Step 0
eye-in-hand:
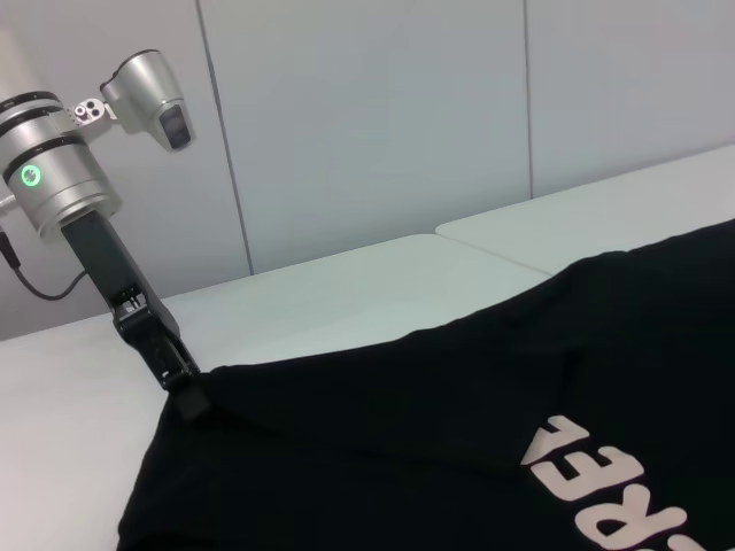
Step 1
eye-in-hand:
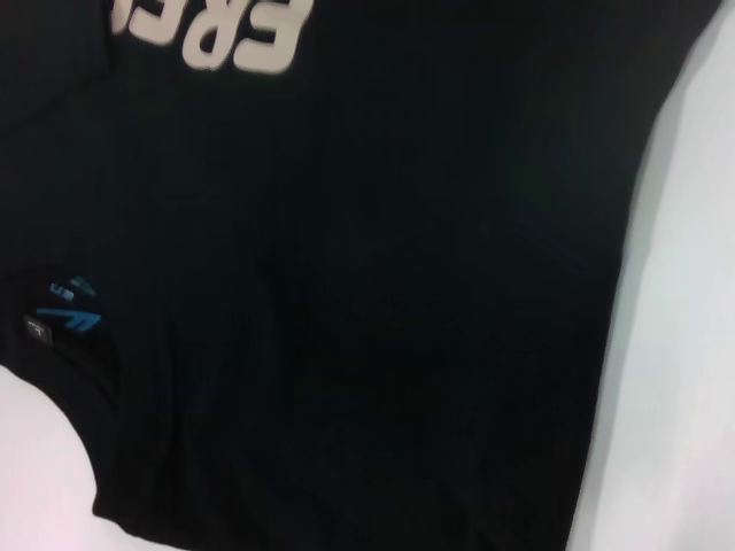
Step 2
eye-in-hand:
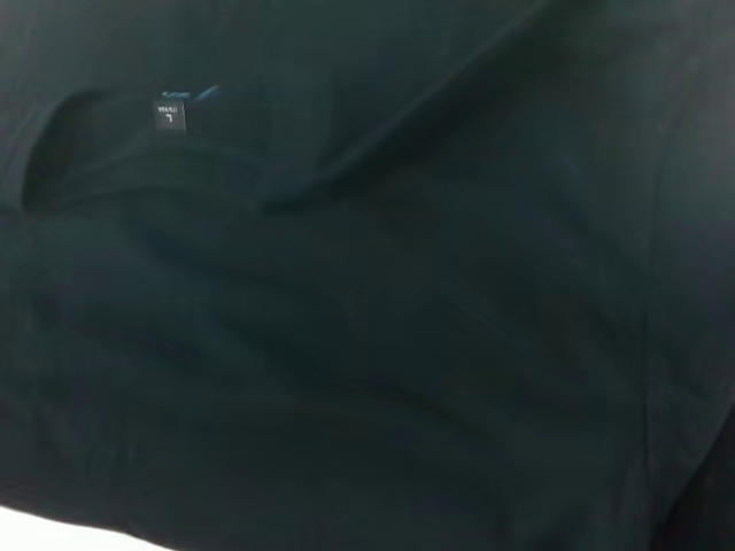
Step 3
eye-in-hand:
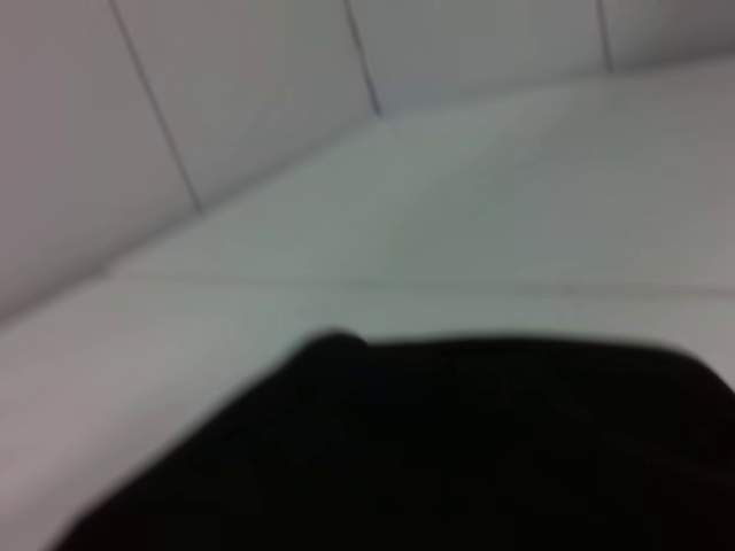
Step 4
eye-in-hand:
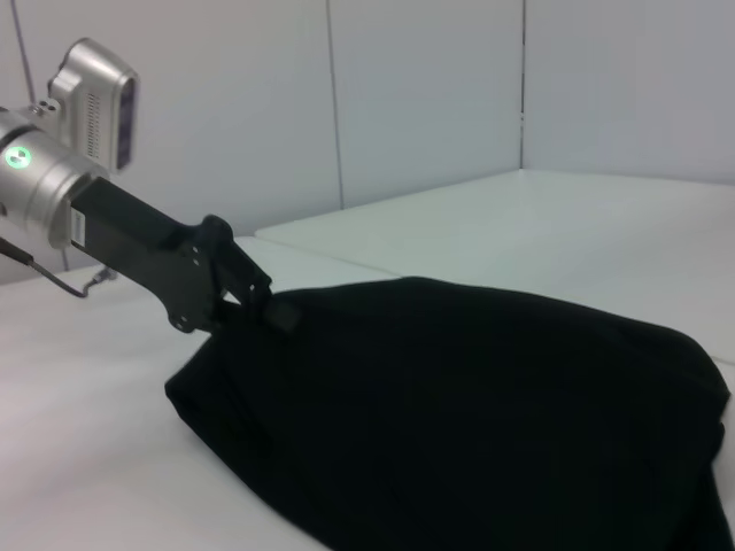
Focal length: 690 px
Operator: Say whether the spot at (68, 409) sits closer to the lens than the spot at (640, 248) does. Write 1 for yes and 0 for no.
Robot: 1
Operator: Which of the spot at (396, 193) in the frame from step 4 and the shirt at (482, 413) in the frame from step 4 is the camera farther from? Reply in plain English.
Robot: It would be the spot at (396, 193) in the frame from step 4.
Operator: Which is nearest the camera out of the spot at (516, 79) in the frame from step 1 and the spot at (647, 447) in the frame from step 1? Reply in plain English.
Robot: The spot at (647, 447) in the frame from step 1 sits closer.
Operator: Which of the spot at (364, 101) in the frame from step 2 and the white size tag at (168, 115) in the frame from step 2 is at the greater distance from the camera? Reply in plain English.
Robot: The white size tag at (168, 115) in the frame from step 2 is more distant.
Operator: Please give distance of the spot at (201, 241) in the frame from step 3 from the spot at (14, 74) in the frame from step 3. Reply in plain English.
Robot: 290 mm
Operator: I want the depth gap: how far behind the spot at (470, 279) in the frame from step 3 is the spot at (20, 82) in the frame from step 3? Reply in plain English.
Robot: Around 257 mm deeper.
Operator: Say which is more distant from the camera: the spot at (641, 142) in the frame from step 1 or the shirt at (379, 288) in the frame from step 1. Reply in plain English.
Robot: The shirt at (379, 288) in the frame from step 1.
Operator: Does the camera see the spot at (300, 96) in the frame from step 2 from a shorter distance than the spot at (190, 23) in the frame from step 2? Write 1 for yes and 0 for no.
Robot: 1
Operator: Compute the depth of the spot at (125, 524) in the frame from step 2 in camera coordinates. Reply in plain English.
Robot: Roughly 278 mm.
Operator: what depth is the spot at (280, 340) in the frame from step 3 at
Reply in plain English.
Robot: Somewhere near 564 mm.
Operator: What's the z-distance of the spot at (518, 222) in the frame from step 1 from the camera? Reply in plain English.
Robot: 253 mm, roughly.
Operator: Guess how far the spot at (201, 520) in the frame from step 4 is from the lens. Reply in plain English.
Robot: 337 mm from the camera.
